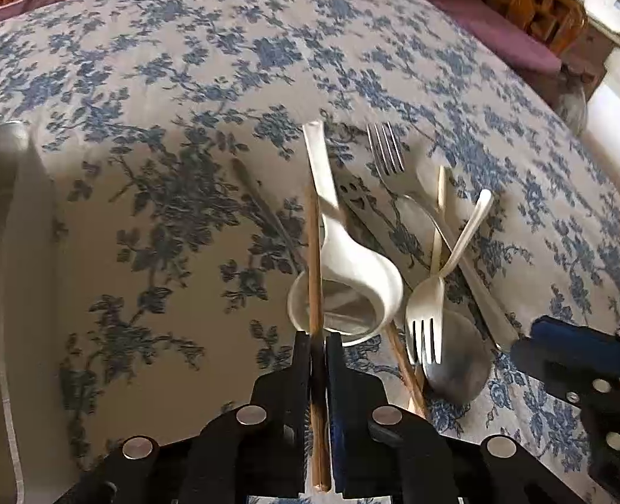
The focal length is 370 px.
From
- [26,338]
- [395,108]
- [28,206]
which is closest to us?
[26,338]

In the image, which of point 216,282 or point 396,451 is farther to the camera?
point 216,282

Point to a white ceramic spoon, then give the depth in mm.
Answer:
[349,276], 188 mm

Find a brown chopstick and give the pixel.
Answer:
(315,264)

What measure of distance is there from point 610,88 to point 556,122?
1.45 metres

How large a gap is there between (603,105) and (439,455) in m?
1.93

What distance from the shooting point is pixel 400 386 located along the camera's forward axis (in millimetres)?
172

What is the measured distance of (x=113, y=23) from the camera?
0.33 m

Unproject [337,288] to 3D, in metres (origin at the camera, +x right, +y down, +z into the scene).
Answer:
(0.014, 0.019, 0.188)

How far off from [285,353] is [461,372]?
93 mm

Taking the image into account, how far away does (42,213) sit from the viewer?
0.16m

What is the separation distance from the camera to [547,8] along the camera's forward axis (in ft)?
2.86

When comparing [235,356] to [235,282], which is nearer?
[235,356]

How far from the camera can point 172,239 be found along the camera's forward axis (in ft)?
0.64

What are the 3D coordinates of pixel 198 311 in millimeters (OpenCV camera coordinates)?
(-56, 29, 176)

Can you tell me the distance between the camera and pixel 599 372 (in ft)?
0.35

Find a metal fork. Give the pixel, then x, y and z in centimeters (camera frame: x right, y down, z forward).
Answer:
[388,157], at (5.8, -7.0, 26.1)

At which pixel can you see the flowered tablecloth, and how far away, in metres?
(139, 84), 0.264 metres

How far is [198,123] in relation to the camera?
9.69 inches

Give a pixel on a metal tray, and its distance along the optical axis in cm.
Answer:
[20, 264], 12.3 cm

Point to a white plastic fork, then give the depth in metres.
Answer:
(430, 312), 0.175 metres

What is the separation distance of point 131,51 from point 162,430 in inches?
13.21

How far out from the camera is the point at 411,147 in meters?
0.27
